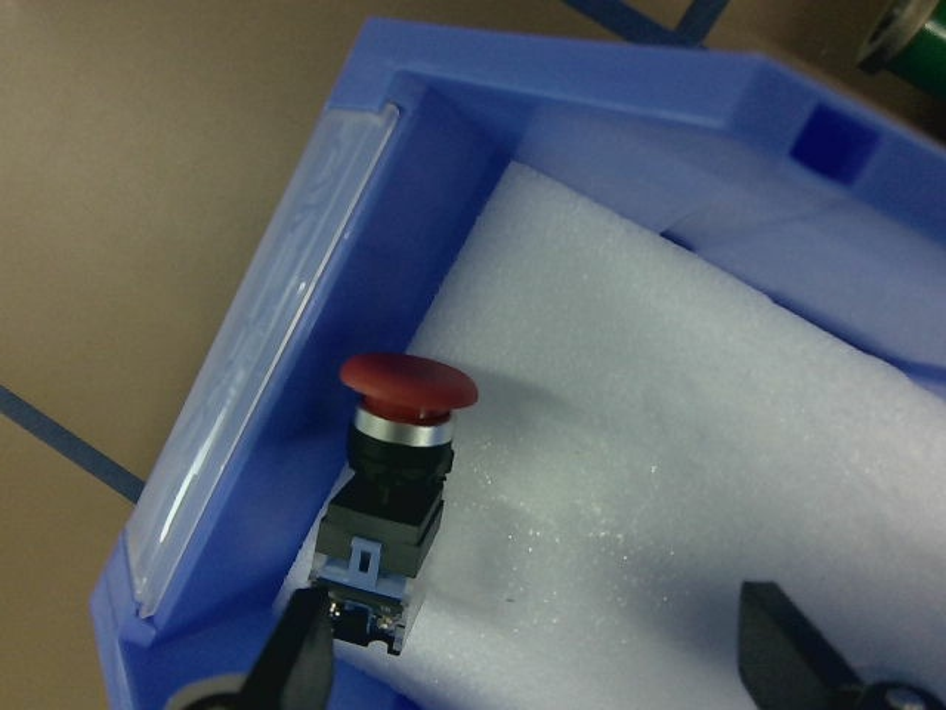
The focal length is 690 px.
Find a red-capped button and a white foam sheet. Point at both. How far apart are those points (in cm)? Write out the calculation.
Red-capped button: pixel (405, 388), depth ≈ 17.6 cm
White foam sheet: pixel (671, 443), depth ≈ 21.0 cm
Difference across the image ≈ 8.0 cm
Depth difference = 21.0 - 17.6 = 3.4 cm
Straight-line distance = √(difference across the image² + depth difference²) = √(8.0² + 3.4²) = 8.7 cm
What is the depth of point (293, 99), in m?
0.245
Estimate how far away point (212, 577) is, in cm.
20.3
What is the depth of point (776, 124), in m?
0.097
